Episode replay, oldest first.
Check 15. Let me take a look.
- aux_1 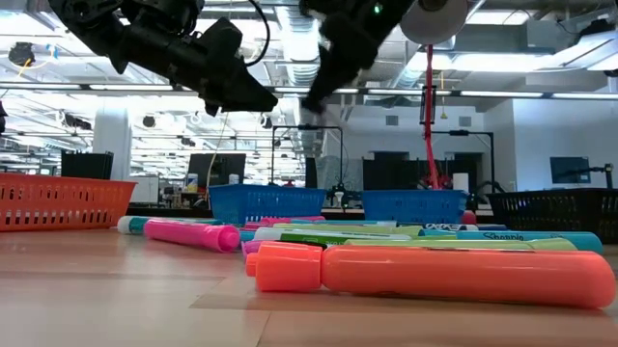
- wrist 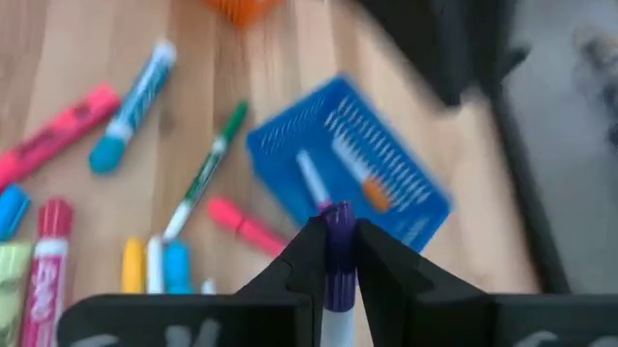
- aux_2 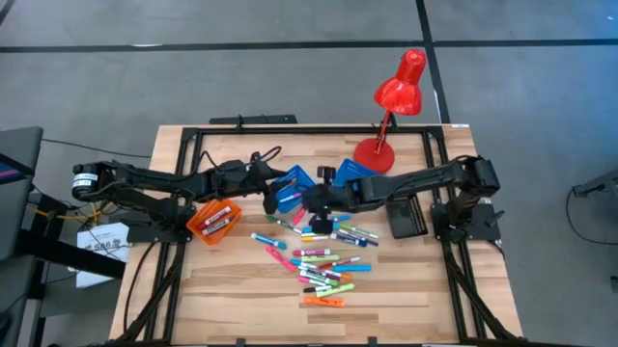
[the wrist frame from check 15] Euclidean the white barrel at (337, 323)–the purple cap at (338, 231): 3 cm
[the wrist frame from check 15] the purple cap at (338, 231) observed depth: 10 cm
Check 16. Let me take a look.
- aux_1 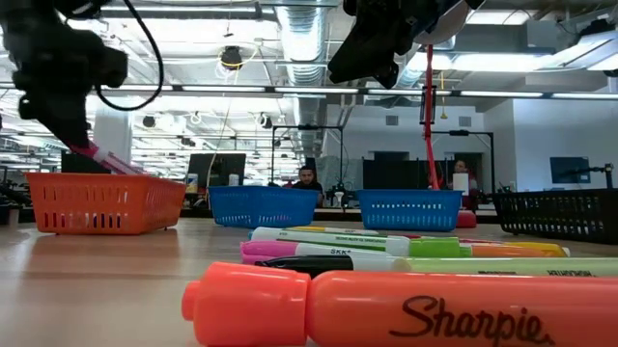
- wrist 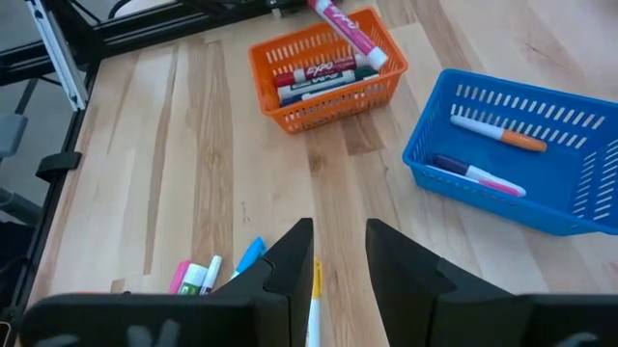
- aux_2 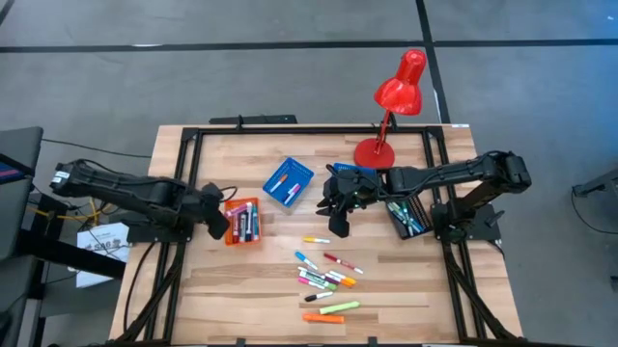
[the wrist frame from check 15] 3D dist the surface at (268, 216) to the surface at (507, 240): 28 cm
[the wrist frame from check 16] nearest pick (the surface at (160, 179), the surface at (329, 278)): The surface at (329, 278)
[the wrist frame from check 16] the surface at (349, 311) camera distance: 26 cm
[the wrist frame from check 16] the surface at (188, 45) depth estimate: 49 cm
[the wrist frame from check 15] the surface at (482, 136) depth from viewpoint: 40 cm
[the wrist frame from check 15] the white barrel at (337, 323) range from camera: 10 cm
